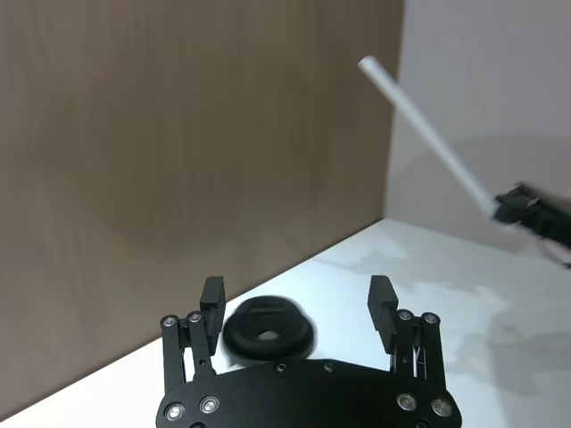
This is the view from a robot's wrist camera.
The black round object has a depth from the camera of 318 millimeters.
